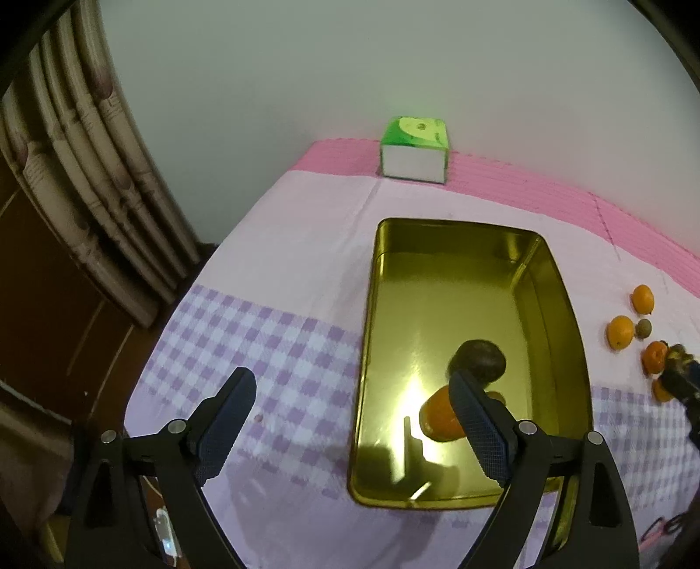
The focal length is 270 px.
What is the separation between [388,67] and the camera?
32.3 centimetres

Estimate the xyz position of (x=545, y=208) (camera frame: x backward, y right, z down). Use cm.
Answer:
(-31.4, 29.7, -13.5)

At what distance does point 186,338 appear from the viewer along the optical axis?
246 millimetres

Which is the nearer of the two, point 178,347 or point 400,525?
point 400,525

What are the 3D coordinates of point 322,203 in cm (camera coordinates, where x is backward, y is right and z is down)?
(-34.7, -3.9, -12.7)

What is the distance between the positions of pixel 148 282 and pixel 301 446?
37.35 inches

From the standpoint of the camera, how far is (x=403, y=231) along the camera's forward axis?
252 millimetres

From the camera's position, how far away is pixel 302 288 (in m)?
0.266

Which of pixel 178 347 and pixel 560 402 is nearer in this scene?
pixel 560 402

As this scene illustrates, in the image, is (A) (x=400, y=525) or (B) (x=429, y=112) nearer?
(A) (x=400, y=525)

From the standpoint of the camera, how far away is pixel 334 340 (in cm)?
23.0

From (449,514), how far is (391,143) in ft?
1.368

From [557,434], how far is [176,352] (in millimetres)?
373

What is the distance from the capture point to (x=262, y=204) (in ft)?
1.188

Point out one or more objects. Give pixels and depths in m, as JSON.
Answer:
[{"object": "green tissue box", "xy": [414, 149], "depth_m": 0.322}, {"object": "tangerine", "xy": [440, 420], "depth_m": 0.158}]

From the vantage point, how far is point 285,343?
0.762ft

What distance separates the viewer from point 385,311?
0.242m

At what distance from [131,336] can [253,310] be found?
3.505ft
